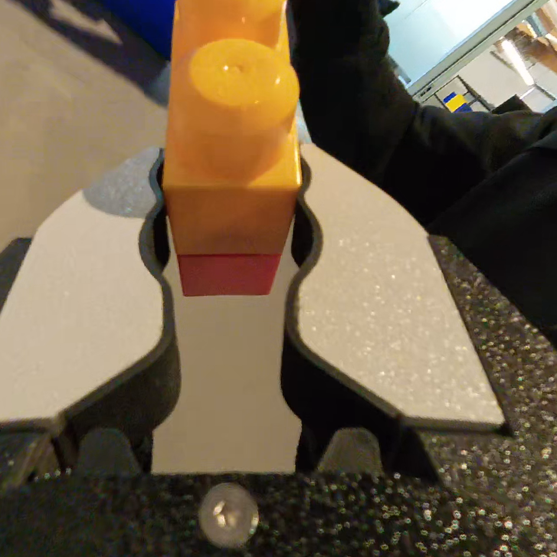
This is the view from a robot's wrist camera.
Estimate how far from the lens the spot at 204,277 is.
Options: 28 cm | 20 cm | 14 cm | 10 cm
14 cm

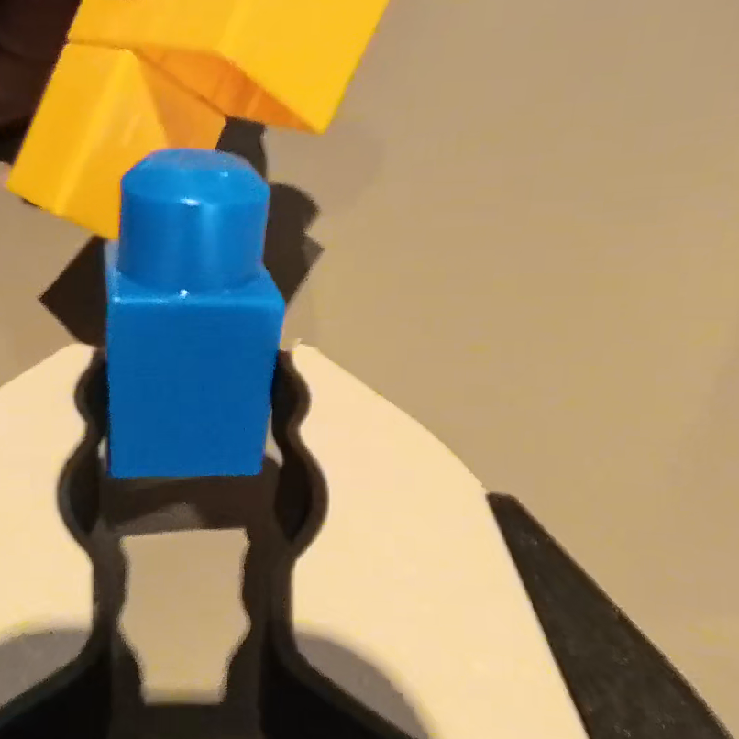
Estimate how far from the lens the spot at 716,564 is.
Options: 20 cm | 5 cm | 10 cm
20 cm

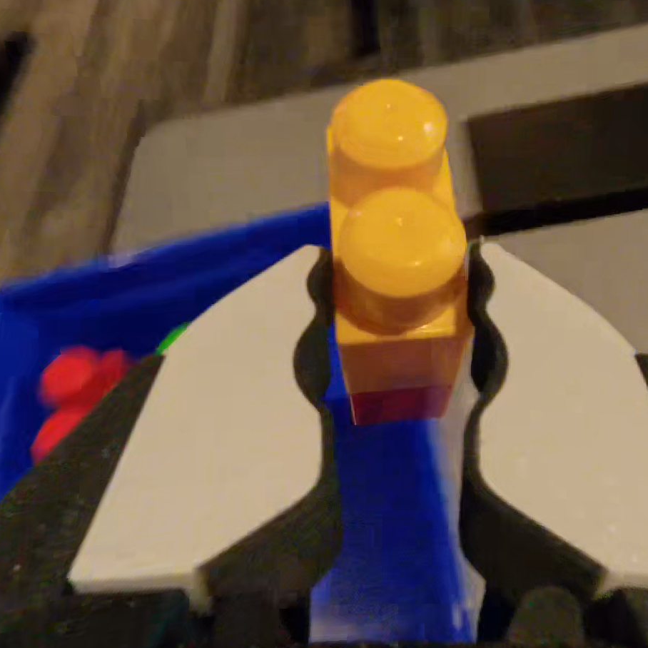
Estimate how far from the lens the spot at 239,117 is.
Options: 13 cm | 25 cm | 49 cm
49 cm

